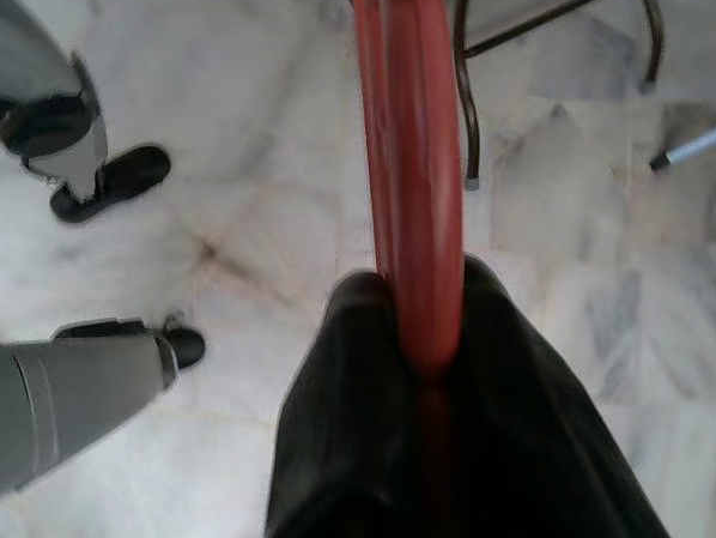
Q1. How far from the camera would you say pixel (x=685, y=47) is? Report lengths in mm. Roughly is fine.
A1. approximately 983 millimeters

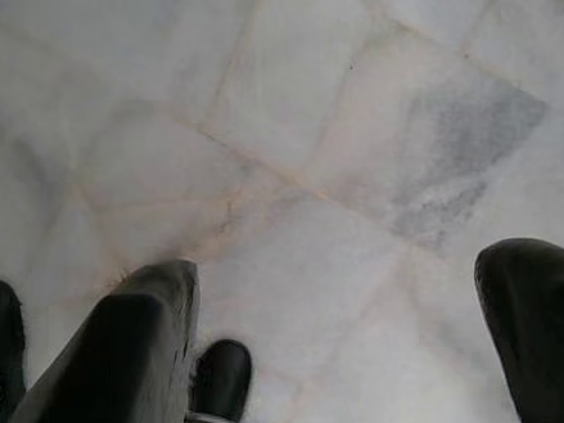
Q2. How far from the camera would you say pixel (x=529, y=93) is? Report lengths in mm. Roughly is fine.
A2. approximately 701 millimeters

